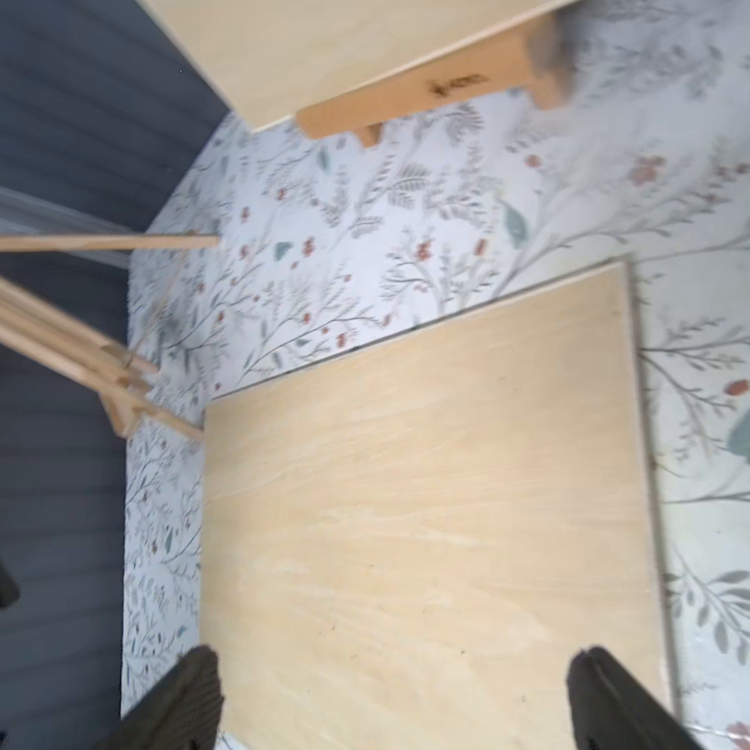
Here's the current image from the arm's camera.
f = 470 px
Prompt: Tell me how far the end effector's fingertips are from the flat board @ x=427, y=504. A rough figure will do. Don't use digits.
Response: Two hundred one millimetres.

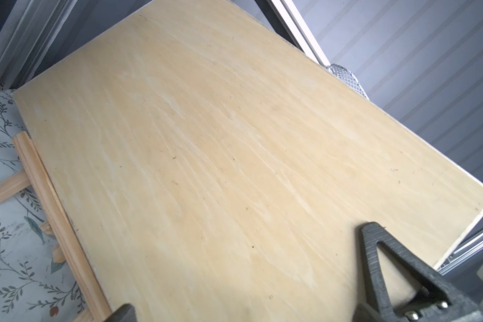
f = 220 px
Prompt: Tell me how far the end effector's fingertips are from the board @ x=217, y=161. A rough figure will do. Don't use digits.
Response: One hundred forty millimetres.

